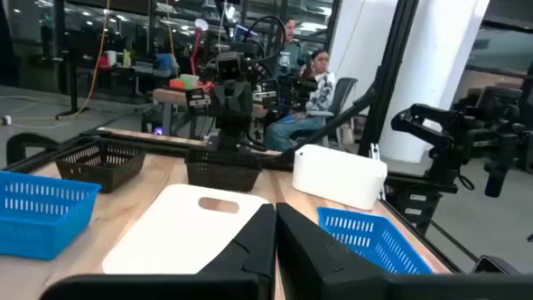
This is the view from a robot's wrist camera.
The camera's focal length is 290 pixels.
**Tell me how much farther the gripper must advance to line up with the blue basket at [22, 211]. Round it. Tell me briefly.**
26 centimetres ahead.

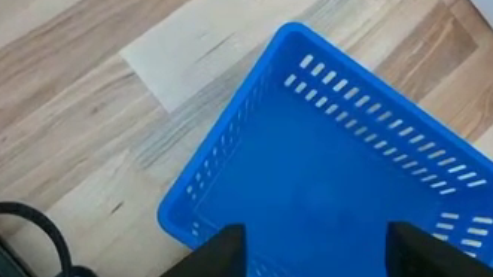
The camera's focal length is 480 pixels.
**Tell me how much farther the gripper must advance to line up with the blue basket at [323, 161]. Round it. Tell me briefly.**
17 centimetres ahead.

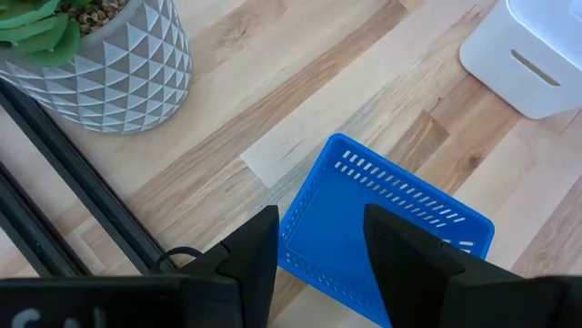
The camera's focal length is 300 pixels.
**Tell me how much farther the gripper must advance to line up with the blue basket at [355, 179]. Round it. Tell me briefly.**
17 centimetres ahead.

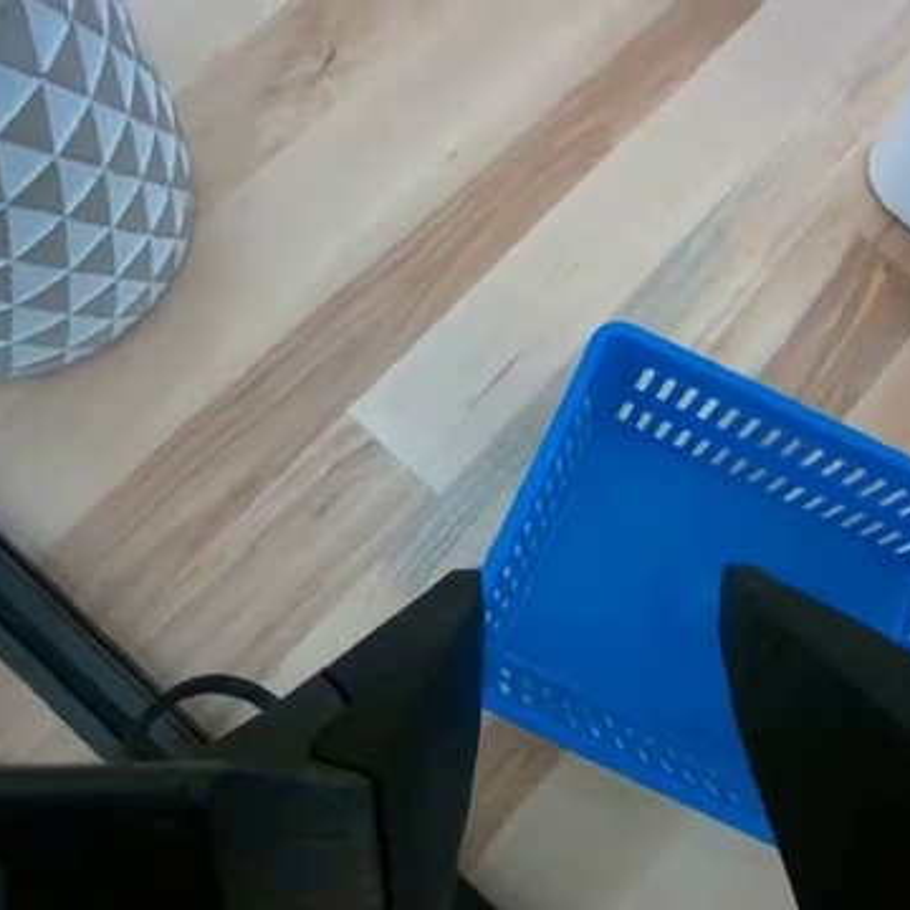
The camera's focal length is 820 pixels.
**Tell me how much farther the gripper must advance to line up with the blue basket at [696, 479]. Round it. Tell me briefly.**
17 centimetres ahead.

